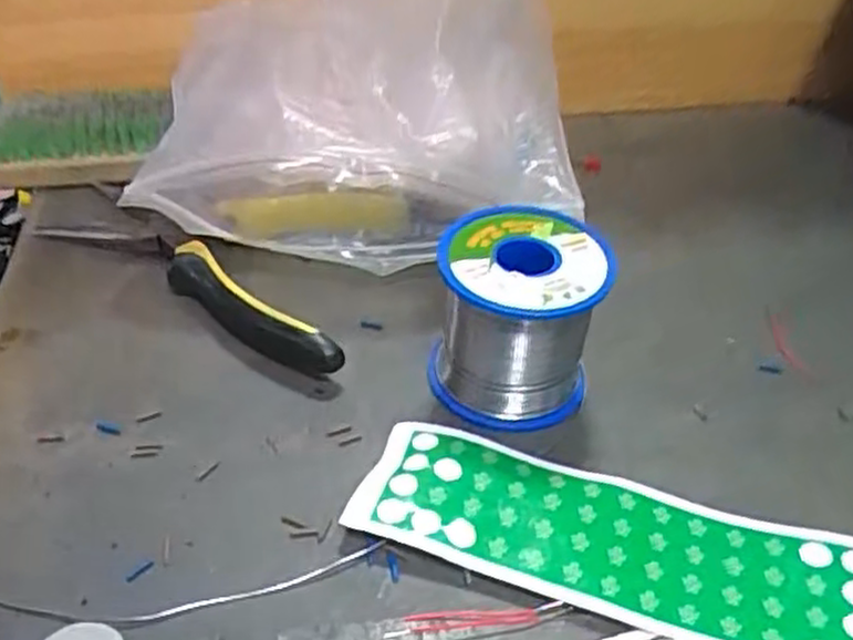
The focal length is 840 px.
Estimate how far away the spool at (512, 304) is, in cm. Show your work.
Endpoints: (523, 206), (523, 430)
True span ≈ 9.1 cm
Span in the image = 430 − 206 = 224 px
Distance from the camera = focal length × true span / span in the image = 840 × 9.1 / 224 = 34.1 cm
